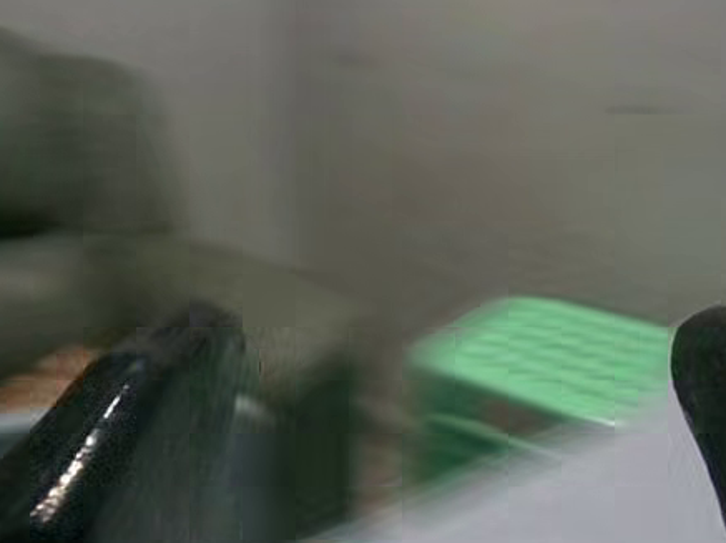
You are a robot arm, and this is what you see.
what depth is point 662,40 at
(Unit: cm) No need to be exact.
Point 662,40 sits about 84cm away.
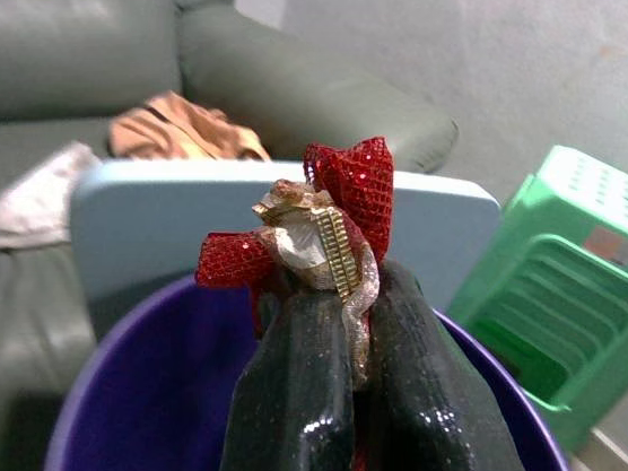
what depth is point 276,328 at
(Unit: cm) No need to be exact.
Point 276,328 sits about 7cm away.
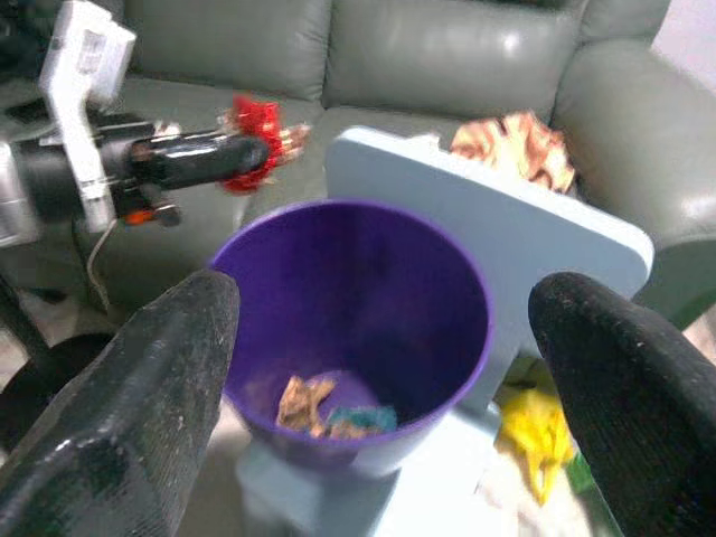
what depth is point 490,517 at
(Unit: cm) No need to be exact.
Point 490,517 sits about 82cm away.
